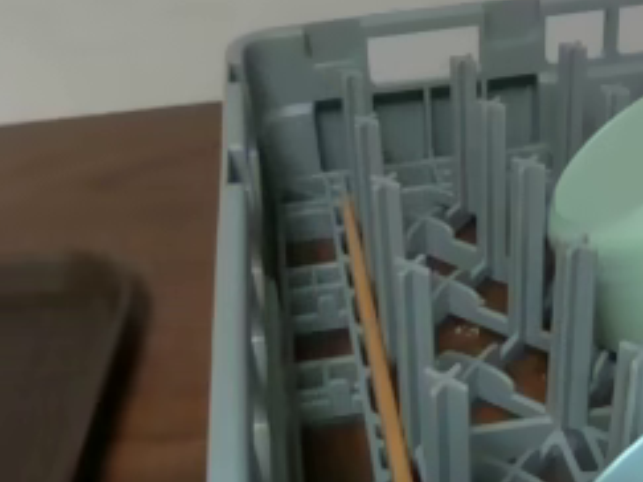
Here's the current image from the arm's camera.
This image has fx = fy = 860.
Query: What's the depth of point (440, 419) in this frame? (in cm)
Result: 23.3 cm
Query: What's the depth of point (72, 226) in this frame? (in cm)
Result: 52.1 cm
Query: What's the depth of point (464, 117) in this frame? (in cm)
Result: 44.8 cm
Query: What's the depth of point (123, 470) in this frame? (in cm)
Result: 34.4 cm
Query: What's the depth of point (168, 152) in this frame? (in cm)
Result: 58.9 cm
Query: What's the depth of point (564, 427) in this frame? (in cm)
Result: 30.9 cm
